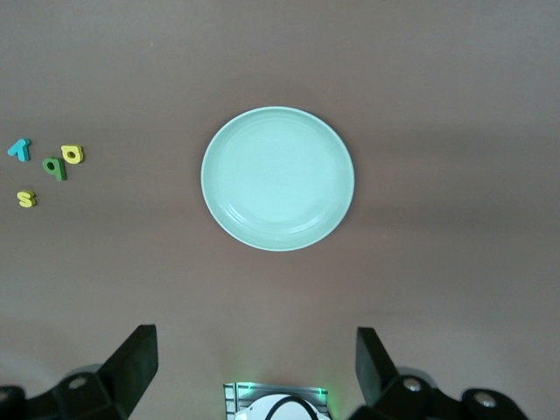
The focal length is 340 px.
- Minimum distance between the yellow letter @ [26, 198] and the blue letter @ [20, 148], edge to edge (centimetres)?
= 4.6
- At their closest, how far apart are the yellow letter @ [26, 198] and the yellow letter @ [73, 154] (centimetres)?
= 8.4
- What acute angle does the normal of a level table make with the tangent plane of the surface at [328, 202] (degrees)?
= 68
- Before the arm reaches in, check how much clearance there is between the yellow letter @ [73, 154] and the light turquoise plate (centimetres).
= 17.2
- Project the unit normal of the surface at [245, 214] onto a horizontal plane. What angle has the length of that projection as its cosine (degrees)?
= 82
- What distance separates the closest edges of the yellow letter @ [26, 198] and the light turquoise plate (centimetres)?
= 26.1
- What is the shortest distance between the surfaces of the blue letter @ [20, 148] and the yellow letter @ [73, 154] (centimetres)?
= 4.4
